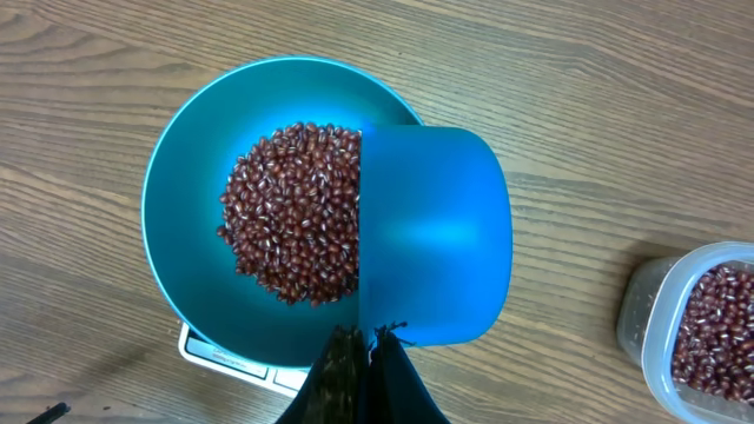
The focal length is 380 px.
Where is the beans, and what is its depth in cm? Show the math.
Pixel: (295, 212)
Endpoints: (286, 302), (289, 126)
Size in pixels = sqrt((289 - 286)^2 + (302 - 126)^2) = 176 px
Actual size: about 11.8 cm
Depth = focal length * actual size / size in pixels = 380 * 11.8 / 176 = 25.5 cm
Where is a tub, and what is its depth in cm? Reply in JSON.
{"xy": [695, 330], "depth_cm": 27.2}
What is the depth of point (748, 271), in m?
0.266
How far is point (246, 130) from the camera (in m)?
0.250
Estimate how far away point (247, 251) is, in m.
0.253
